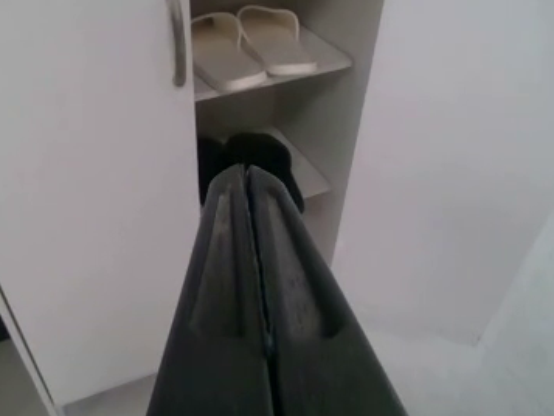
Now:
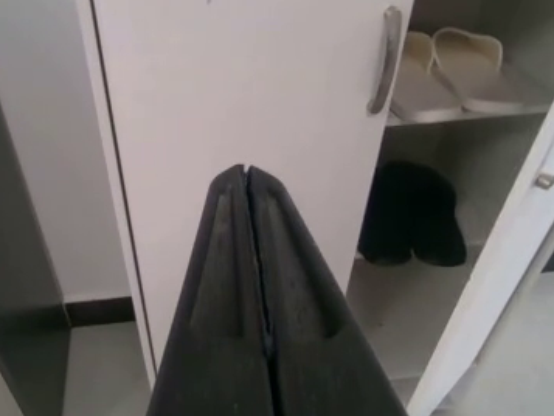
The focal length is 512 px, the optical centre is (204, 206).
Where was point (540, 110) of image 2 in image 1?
[337, 68]
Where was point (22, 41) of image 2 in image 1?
out of view
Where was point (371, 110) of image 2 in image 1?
[176, 84]
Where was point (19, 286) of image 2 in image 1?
out of view
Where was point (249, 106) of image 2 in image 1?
[60, 94]
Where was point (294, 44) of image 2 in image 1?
[87, 31]
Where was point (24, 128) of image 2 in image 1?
out of view
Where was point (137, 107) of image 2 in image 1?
out of view
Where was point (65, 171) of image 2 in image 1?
out of view
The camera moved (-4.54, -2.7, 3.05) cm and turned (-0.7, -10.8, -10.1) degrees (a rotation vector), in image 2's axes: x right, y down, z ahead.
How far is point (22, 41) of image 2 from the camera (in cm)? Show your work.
Same point in image 1: out of view, so can't triangulate
Depth ≈ 49.3 cm
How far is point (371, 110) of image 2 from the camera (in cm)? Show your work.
Same point in image 1: (176, 84)
Lens distortion: small
Corrected for the turn = (176, 84) rotated by (0.7, 10.8, 10.1) degrees = (295, 81)
Parallax in x = 295 - 371 = -76 px
Pixels from centre = 295 - 204 = 91 px
Depth = (focal length × move right - pixels from centre × move ahead) / parallax = (512 × (-4.54) - 91 × 3.05) / (-76) = (-2324.48 - 277.55) / (-76) = -2602.03 / (-76) = 34.2 cm
